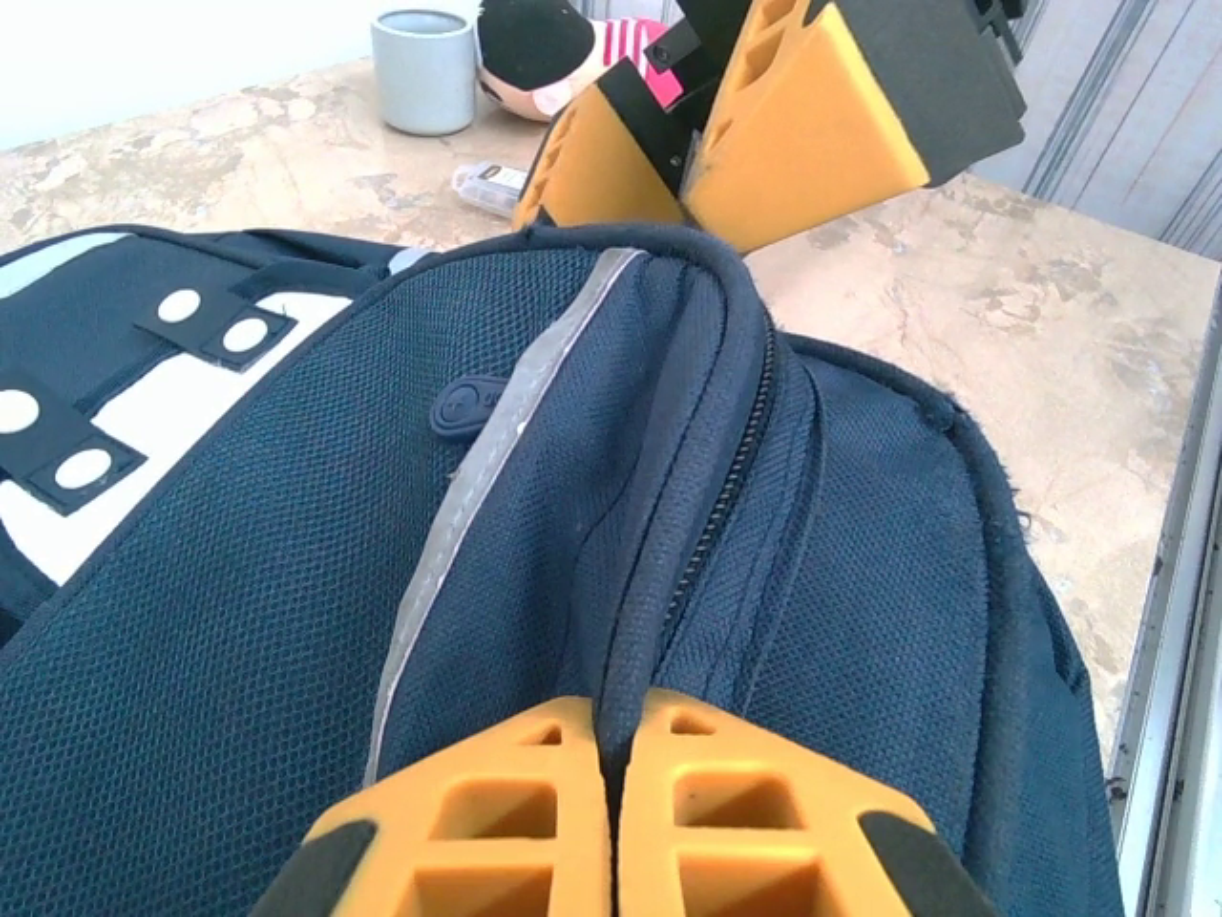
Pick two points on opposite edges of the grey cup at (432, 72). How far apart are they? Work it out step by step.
Physical size ≈ 7.2 cm
Edges: (375, 72), (474, 72)
Size in pixels = 474 - 375 = 99 px
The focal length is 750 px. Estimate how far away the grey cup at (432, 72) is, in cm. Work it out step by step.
Depth = focal length · physical size / size in pixels = 750 · 7.2 / 99 = 54.5 cm
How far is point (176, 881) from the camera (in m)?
0.117
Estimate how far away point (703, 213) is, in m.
0.131
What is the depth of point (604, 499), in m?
0.111
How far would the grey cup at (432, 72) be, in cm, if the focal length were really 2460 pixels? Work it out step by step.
Depth = focal length · physical size / size in pixels = 2460 · 7.2 / 99 = 178.9 cm
